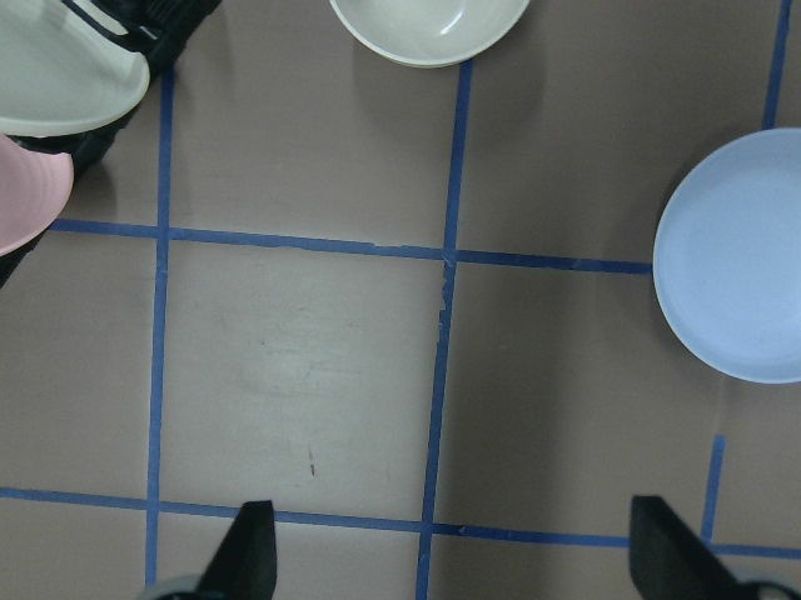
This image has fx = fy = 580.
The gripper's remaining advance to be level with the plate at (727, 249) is 32.0 centimetres.
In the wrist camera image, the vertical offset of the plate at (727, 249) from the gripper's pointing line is 6.7 centimetres up.
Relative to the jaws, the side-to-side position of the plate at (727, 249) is 25.2 centimetres to the right.
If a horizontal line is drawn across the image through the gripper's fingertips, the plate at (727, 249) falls above it.
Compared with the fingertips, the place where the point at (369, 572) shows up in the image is lower.
